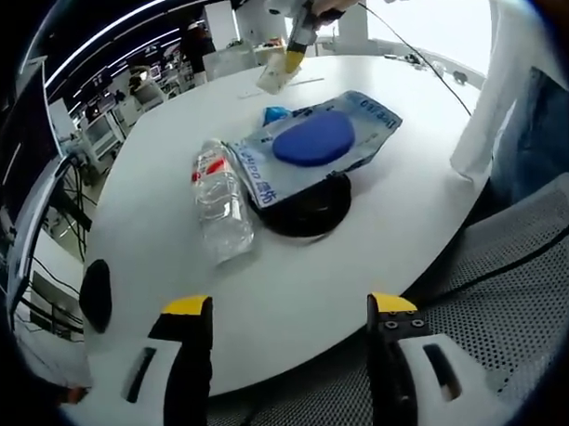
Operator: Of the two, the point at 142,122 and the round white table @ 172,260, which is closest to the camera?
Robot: The round white table @ 172,260 is in front.
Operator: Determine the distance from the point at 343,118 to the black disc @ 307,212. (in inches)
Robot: The distance is about 5.6 inches.
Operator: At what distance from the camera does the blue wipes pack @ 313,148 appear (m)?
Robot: The depth is 0.212 metres.
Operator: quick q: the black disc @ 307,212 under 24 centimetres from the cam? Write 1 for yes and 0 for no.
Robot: 1
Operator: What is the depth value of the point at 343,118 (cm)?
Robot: It's roughly 23.1 centimetres from the lens.
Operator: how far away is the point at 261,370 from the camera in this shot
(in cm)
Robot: 11.6 centimetres or so.
